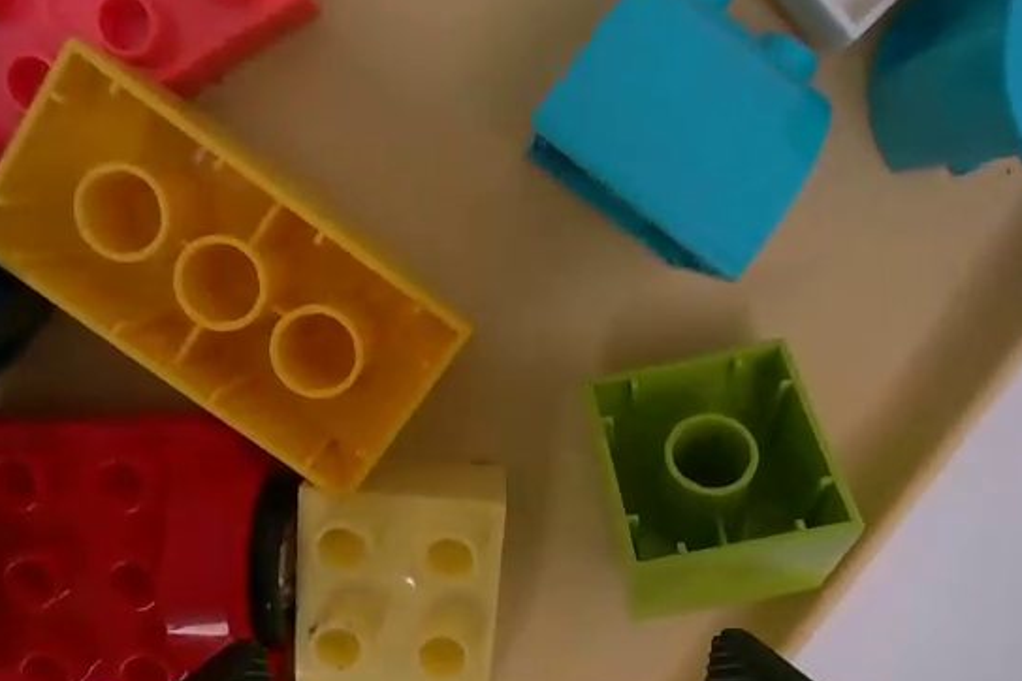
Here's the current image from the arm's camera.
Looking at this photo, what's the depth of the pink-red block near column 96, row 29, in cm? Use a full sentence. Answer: The pink-red block near column 96, row 29 is at a depth of 10.3 centimeters.
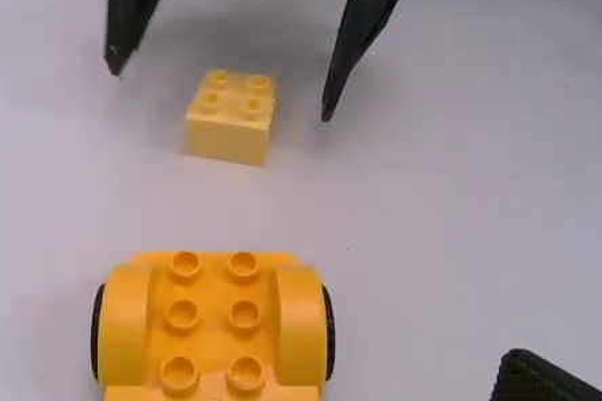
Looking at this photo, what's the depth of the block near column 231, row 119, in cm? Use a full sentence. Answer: The block near column 231, row 119 is at a depth of 20.2 centimeters.
